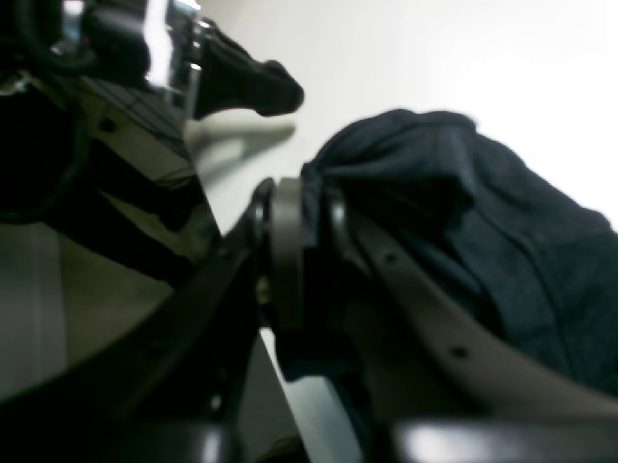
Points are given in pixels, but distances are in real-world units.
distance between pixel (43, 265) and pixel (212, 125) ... 157 cm
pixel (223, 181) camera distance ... 33 cm
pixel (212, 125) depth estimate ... 35 cm
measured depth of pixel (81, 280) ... 150 cm
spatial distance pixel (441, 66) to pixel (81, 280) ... 166 cm
